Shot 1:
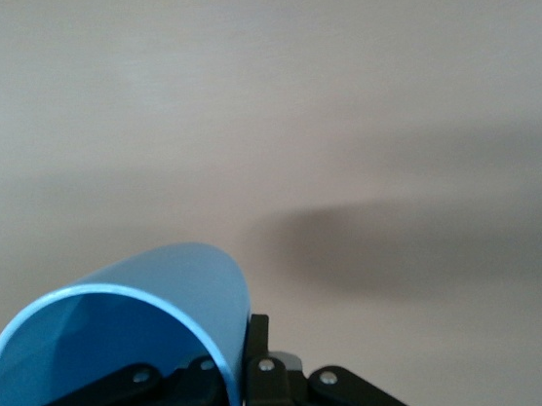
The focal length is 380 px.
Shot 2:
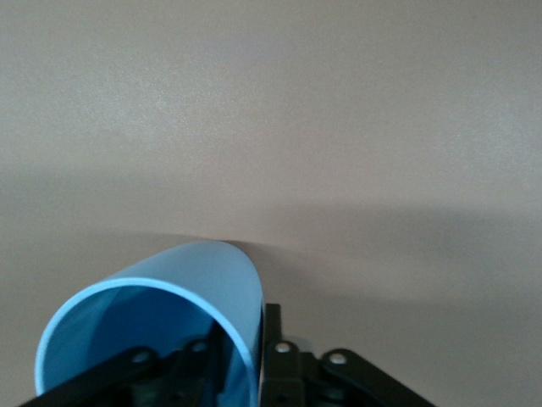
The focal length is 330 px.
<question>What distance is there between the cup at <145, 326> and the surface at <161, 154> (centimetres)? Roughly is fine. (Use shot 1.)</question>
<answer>It's about 16 centimeters.</answer>
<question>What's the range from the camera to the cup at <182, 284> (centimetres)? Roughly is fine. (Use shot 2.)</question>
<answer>The camera is 11 centimeters from the cup at <182, 284>.</answer>
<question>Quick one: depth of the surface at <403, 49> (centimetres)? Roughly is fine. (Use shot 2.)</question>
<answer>It's about 19 centimeters away.</answer>
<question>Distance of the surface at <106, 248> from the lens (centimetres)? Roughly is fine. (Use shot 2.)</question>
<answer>Estimated at 22 centimeters.</answer>
